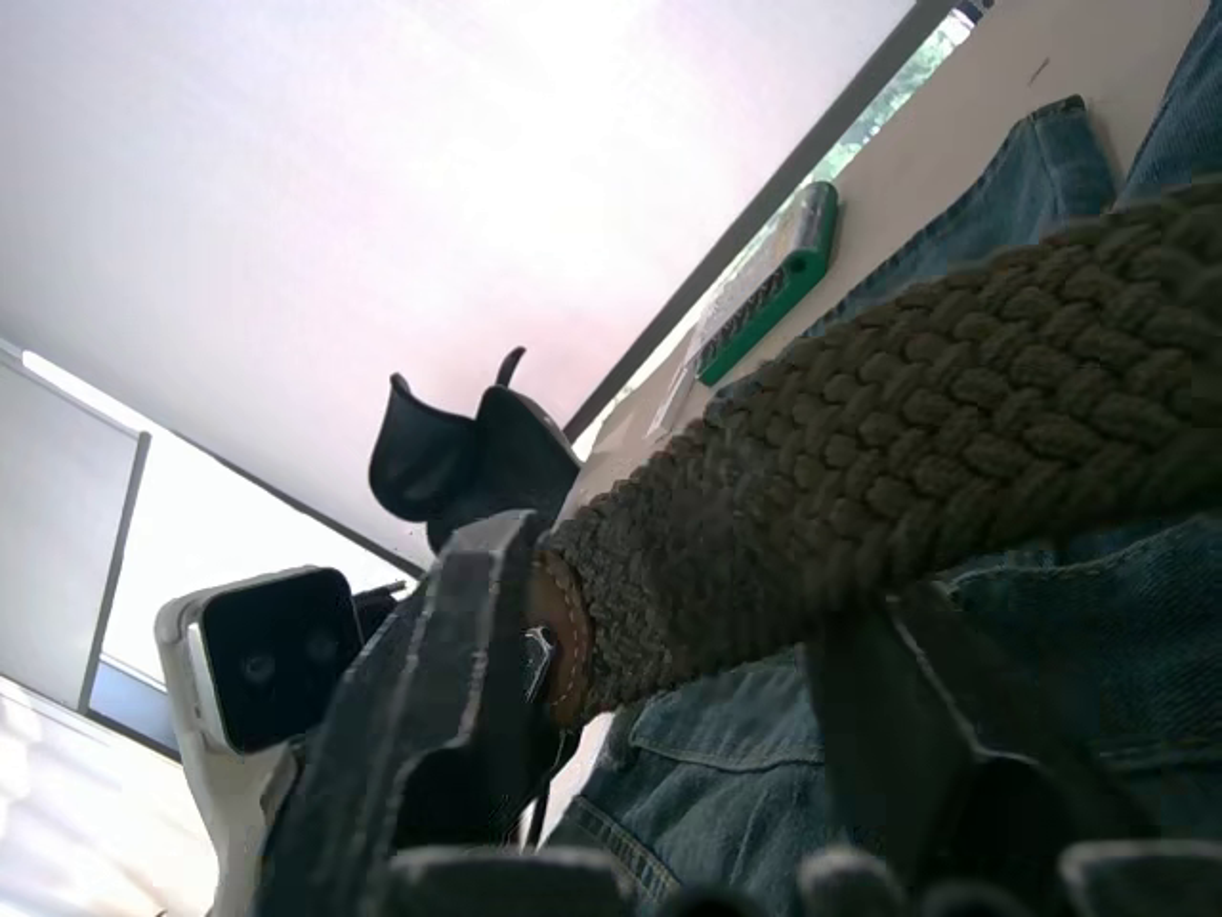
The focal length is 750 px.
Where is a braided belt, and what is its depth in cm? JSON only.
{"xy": [917, 461], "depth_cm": 7.2}
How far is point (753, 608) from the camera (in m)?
0.085
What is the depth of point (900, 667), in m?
0.070
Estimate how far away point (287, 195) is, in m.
1.110
